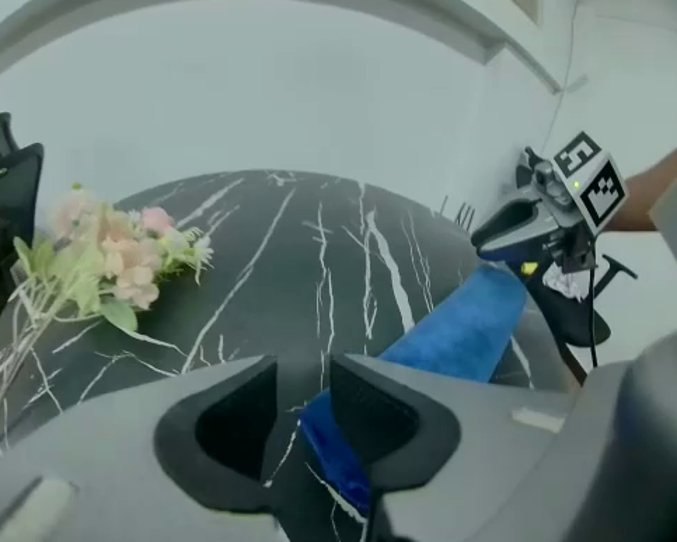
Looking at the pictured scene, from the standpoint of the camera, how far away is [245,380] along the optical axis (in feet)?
0.239

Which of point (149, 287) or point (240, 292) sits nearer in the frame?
point (149, 287)

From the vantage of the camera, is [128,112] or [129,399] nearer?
[129,399]

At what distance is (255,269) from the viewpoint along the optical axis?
23.1cm

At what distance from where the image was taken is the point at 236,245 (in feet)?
0.838

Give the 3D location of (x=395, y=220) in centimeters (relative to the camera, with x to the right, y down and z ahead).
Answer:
(11.2, -9.6, 40.3)

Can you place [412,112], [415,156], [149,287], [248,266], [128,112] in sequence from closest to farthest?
[149,287], [248,266], [128,112], [412,112], [415,156]

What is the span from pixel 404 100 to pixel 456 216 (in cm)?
70.1

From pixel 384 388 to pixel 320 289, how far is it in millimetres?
166

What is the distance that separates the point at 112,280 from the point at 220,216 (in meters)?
0.223

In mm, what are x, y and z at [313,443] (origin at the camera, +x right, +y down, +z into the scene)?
(-12, 114, 119)

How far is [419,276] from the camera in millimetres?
282

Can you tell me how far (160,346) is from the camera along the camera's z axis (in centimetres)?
13.5

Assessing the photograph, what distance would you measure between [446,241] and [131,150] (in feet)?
3.546

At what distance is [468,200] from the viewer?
4.127 feet

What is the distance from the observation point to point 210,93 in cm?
51.1

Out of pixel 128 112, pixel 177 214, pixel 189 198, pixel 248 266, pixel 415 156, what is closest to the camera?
pixel 248 266

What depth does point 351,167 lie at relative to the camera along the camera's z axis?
88.9 centimetres

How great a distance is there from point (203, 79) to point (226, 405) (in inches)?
36.38

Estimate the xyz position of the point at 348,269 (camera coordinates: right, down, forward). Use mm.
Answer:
(12, -2, 264)

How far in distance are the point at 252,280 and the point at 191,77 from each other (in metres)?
0.828

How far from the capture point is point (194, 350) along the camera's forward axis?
0.471 ft

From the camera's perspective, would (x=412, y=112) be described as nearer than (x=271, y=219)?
No
